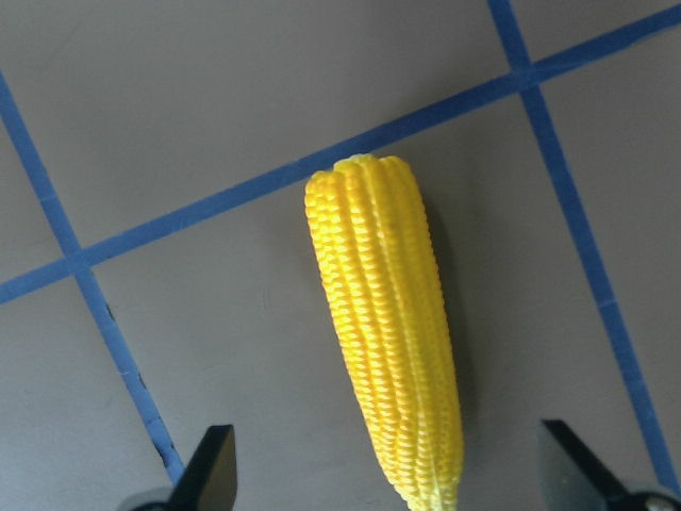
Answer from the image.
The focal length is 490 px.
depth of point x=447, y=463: 22.4 cm
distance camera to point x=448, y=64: 23.5 cm
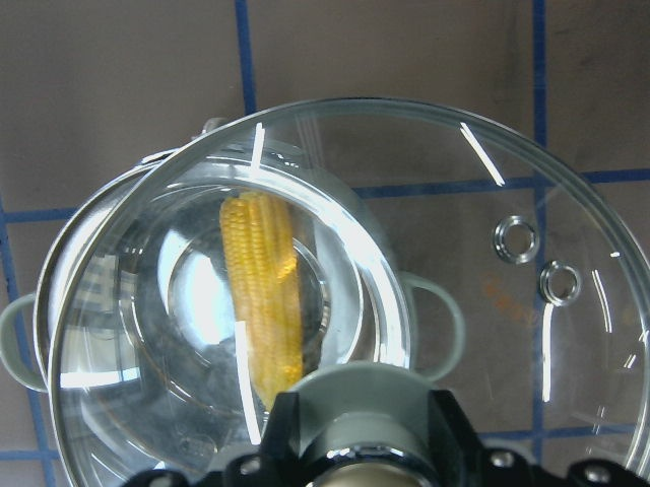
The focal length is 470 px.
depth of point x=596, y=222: 17.6 cm
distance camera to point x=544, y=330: 42.5 cm
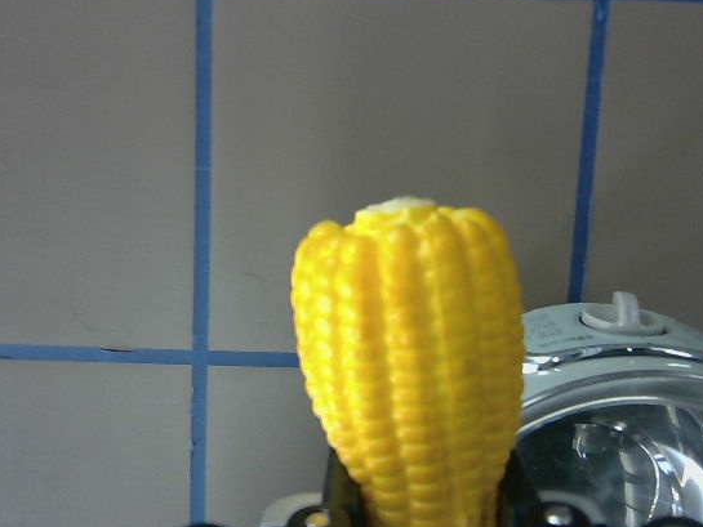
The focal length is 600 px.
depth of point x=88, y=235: 38.2 cm
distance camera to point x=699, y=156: 36.5 cm
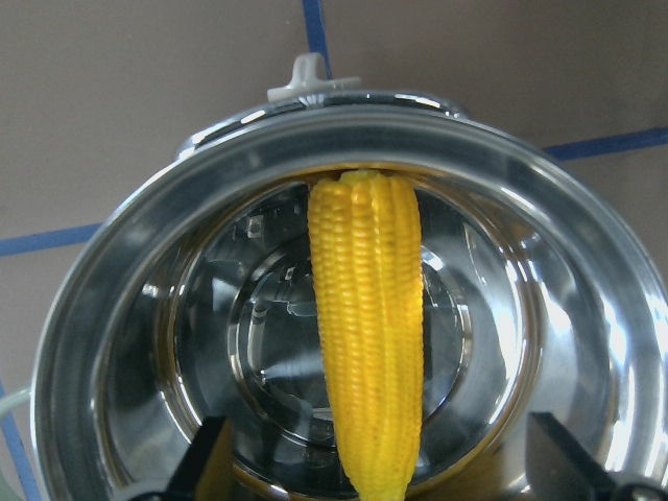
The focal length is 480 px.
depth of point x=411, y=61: 27.5 cm
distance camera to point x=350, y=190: 19.9 cm
